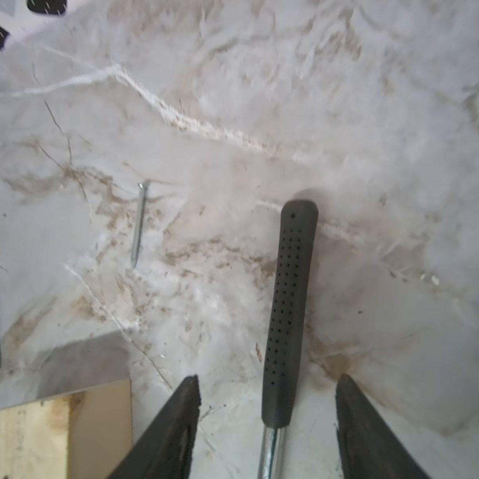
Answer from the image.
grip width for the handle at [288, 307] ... 0.017m
